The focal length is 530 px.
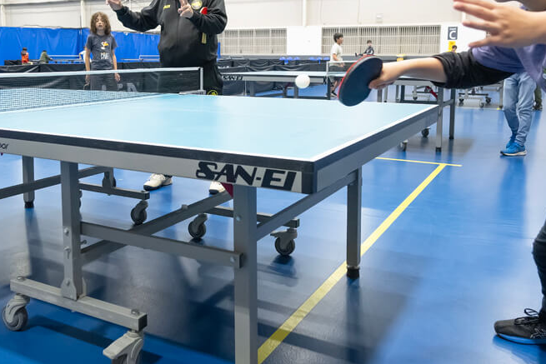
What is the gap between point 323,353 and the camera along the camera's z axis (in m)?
2.27

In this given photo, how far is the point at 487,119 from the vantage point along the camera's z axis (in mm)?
9987

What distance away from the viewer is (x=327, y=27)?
2045cm

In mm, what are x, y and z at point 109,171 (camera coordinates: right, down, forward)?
(-1242, -87, 3988)

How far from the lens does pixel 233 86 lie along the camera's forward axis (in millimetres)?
13269

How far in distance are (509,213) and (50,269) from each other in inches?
129

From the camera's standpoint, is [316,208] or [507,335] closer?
[507,335]

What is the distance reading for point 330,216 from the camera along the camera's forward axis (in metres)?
4.06

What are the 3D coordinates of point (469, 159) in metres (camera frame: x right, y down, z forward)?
(2.22, -0.27, 6.19)

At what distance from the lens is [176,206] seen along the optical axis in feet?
14.0

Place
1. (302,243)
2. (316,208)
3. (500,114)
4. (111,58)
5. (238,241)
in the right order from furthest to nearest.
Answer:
(500,114), (111,58), (316,208), (302,243), (238,241)

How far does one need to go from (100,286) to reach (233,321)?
808 millimetres

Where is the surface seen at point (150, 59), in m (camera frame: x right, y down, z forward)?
(-4.40, -4.40, 18.54)

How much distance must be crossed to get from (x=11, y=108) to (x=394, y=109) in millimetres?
1963

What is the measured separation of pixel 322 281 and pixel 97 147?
166 centimetres

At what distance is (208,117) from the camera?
2.38 metres

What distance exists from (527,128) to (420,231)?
3570 millimetres

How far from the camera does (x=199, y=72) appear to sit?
167 inches

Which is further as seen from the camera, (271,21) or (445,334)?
(271,21)

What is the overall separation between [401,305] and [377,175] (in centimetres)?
282

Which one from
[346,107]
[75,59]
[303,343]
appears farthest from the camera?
[75,59]

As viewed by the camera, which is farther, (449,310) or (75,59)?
(75,59)

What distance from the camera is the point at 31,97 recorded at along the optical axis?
120 inches
